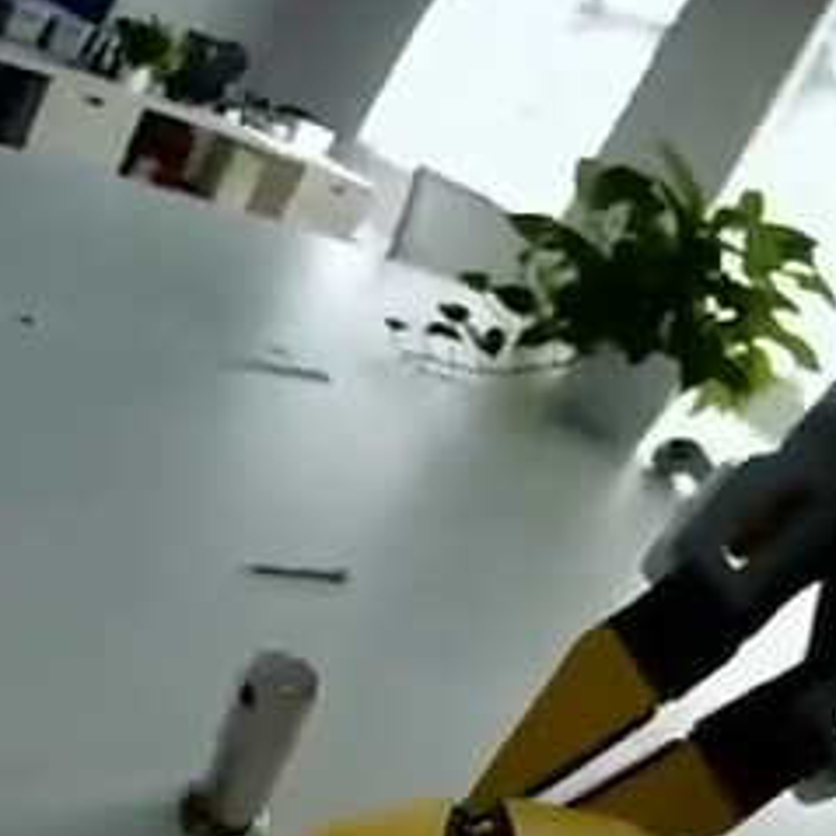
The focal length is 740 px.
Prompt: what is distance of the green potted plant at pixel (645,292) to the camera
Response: Roughly 81.0 centimeters

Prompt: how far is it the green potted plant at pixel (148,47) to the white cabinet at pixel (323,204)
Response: Roughly 109.5 centimeters

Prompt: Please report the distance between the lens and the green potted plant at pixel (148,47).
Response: Roughly 257.9 centimeters

